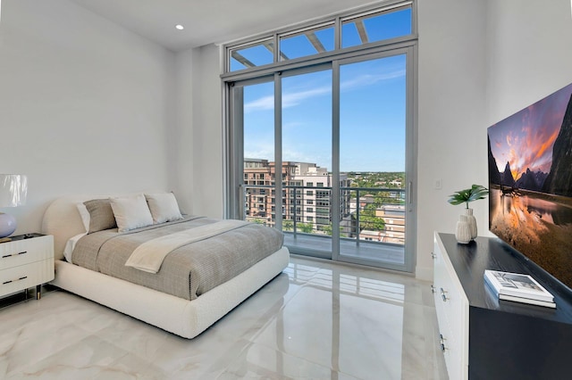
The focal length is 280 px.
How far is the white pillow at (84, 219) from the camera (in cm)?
293.8
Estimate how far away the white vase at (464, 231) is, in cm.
206.1
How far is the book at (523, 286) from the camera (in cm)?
117.8
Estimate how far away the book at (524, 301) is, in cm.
109.9
